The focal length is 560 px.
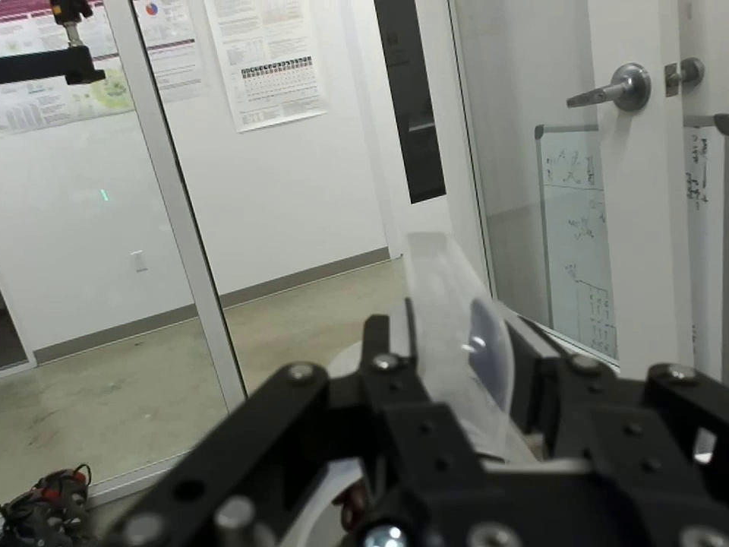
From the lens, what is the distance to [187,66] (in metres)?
3.342

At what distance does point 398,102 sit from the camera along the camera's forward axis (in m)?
3.769

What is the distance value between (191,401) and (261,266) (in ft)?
4.712

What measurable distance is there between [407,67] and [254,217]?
142.2cm

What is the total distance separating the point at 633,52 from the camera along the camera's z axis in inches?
47.14

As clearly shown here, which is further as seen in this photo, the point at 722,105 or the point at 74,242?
the point at 74,242

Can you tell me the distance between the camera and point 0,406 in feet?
9.536

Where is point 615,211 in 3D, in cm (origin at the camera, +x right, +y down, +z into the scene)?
(59.7, -14.8, 135.7)

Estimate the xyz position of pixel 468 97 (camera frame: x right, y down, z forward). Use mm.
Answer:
(380, -644, 2058)

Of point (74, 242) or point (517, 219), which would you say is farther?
point (74, 242)

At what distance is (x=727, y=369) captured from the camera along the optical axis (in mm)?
1194

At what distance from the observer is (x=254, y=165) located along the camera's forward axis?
11.866 ft

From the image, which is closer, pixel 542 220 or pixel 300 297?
pixel 542 220

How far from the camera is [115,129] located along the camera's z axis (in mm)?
2875

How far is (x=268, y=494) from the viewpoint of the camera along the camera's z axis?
0.322ft

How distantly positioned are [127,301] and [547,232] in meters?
2.377

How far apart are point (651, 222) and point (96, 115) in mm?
2671

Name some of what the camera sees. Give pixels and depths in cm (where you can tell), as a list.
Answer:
- glass partition [177, 205]
- floor [121, 387]: 282.6 cm
